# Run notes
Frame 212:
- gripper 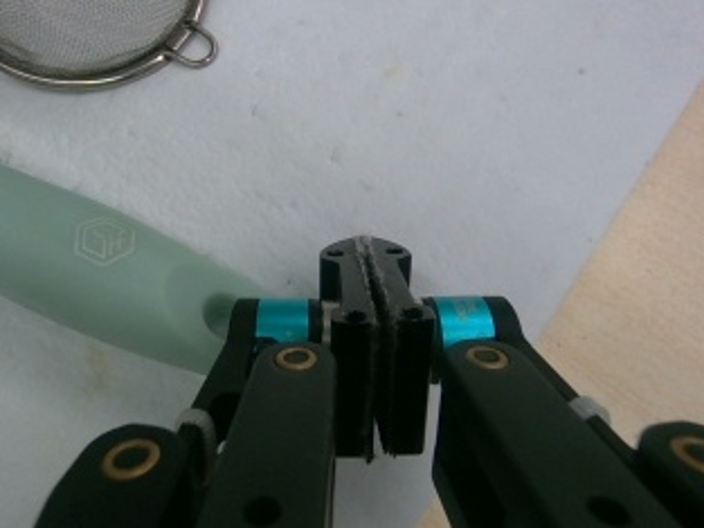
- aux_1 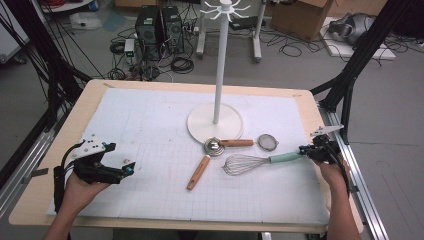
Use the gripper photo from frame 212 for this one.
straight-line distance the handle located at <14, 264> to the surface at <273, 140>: 6.6 cm.
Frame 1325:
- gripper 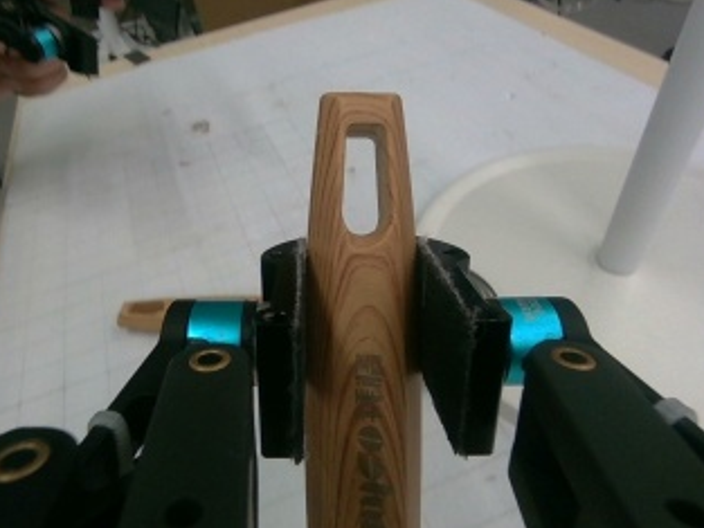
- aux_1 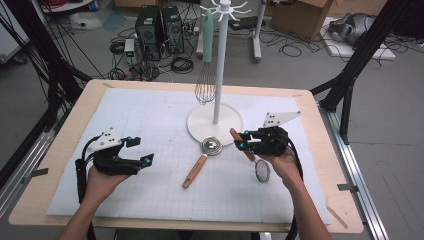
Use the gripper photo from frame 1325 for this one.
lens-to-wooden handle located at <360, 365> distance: 8.7 cm.
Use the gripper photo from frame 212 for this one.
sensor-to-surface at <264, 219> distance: 11.7 cm.
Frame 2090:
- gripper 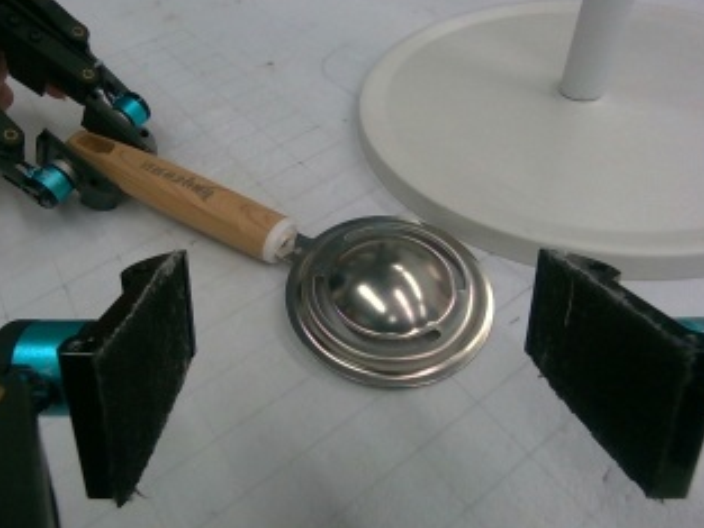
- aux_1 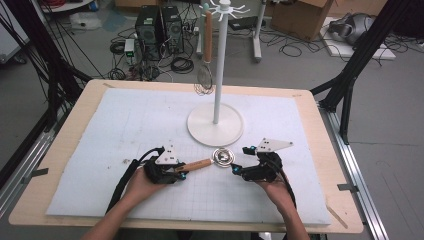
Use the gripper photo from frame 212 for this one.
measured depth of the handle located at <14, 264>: 9.9 cm.
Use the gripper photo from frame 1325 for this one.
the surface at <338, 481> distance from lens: 8.3 cm.
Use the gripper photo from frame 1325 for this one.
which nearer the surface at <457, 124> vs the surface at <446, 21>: The surface at <457, 124>.
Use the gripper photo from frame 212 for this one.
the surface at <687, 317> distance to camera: 14.1 cm.
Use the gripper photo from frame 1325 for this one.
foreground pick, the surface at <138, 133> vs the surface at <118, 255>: The surface at <118, 255>.
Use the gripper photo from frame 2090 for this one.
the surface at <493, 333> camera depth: 16.9 cm.
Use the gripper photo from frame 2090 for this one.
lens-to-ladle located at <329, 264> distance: 18.1 cm.
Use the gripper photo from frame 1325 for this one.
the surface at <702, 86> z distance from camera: 18.6 cm.
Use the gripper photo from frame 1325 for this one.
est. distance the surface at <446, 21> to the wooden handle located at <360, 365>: 52.6 cm.
